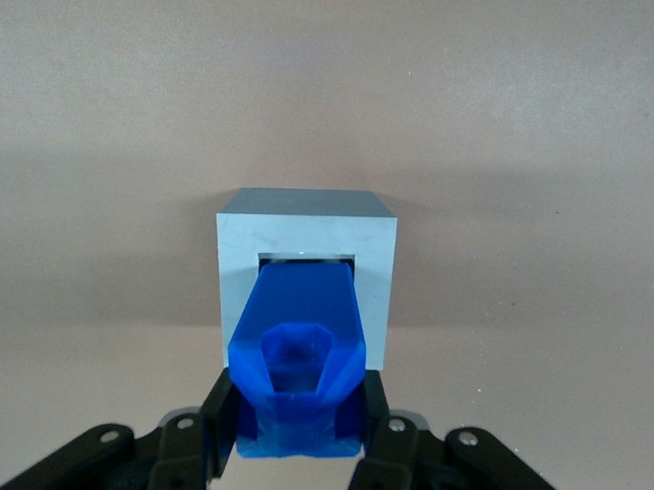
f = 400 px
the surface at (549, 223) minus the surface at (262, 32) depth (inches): 2.0
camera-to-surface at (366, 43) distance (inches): 9.7
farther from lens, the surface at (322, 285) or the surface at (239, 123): surface at (239, 123)
